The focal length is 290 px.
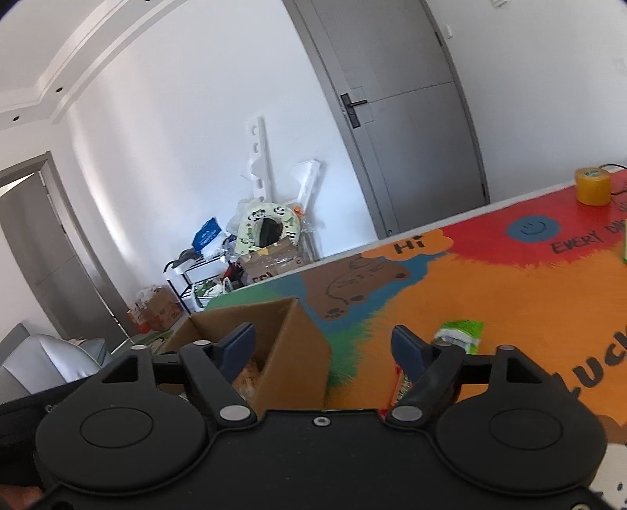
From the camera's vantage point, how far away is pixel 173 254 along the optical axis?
215.8 cm

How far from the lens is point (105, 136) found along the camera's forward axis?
1.720 meters

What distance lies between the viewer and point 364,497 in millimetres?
35

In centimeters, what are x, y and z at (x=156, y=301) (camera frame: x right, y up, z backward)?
(-139.3, -34.9, -215.5)

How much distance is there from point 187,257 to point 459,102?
2.163 meters

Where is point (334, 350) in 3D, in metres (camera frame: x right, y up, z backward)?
(0.013, -0.107, -0.331)

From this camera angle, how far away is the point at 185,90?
1.583 meters

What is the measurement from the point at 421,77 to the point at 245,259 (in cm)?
157.6

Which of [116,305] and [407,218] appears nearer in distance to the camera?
[407,218]

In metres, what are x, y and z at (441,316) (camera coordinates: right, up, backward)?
(0.135, -0.065, -0.309)

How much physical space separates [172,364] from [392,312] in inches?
11.94

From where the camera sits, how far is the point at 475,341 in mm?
228

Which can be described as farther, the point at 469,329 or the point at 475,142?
the point at 475,142

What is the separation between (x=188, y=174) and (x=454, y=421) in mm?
2142

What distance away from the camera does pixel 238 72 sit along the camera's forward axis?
153.0 cm

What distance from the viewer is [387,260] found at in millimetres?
471

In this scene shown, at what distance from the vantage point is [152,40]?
138.2cm

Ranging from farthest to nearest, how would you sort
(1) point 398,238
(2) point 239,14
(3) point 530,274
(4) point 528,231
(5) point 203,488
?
(2) point 239,14 → (1) point 398,238 → (4) point 528,231 → (3) point 530,274 → (5) point 203,488

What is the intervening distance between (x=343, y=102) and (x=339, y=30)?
49.5 cm

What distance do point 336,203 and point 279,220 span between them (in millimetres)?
436

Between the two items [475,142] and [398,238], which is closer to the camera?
[398,238]

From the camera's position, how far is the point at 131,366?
7.4 centimetres

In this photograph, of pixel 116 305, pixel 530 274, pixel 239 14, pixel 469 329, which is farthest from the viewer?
pixel 116 305
